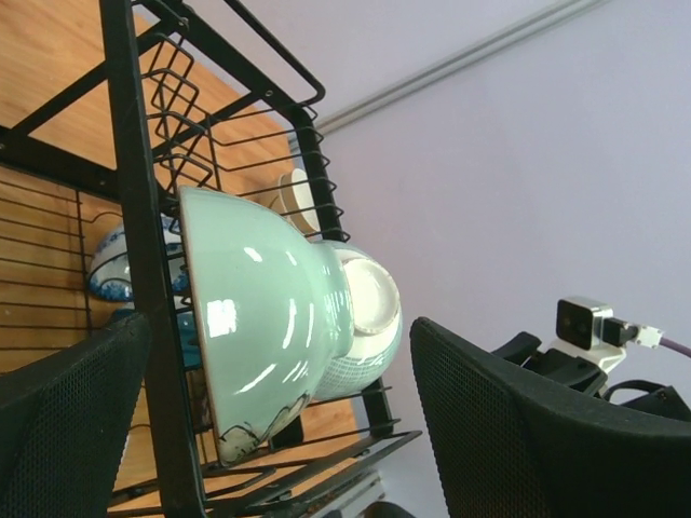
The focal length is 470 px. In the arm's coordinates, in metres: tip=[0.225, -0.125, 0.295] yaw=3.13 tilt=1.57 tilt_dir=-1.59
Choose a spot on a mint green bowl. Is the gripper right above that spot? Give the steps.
Mint green bowl: pixel (269, 281)
Going straight down, the gripper lands at: (236, 335)
Offset right in the image ≈ 0.005 m
Offset up in the image ≈ 0.023 m
Image right, in the arm's axes = (cos(yaw), sin(yaw)) = (cos(3.13), sin(3.13)) = (-1.000, 0.012)
Image up, in the arm's axes = (-sin(yaw), cos(yaw)) = (-0.012, -1.000)
Move = offset right × image right + offset up × image up = 0.005 × (-1.000, 0.012) + 0.023 × (-0.012, -1.000) = (-0.005, -0.023) m
Target = tip + move = (0.225, -0.125) + (-0.005, -0.023) = (0.220, -0.148) m
Distance to move = √((-0.005)² + (-0.023)²) = 0.024 m
Lined up (within 0.02 m)? 0.024 ≥ 0.02, so no
